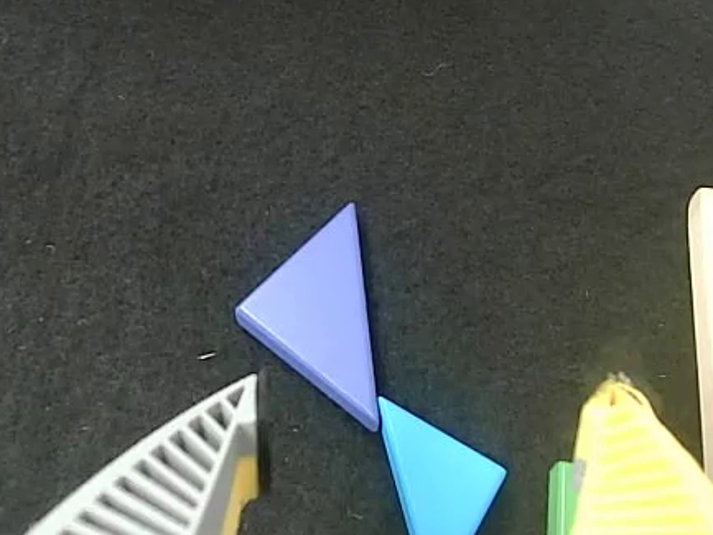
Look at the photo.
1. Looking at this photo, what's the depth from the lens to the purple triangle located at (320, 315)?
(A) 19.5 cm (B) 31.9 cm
(A) 19.5 cm
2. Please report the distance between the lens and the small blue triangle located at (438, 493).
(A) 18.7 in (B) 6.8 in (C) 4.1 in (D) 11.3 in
(B) 6.8 in
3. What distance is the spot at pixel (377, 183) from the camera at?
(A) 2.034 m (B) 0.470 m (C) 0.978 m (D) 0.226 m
(D) 0.226 m
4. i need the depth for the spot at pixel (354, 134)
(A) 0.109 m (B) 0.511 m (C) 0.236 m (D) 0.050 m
(C) 0.236 m
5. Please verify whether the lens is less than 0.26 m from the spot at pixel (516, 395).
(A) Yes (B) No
(A) Yes
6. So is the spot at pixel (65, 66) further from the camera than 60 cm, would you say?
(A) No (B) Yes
(A) No
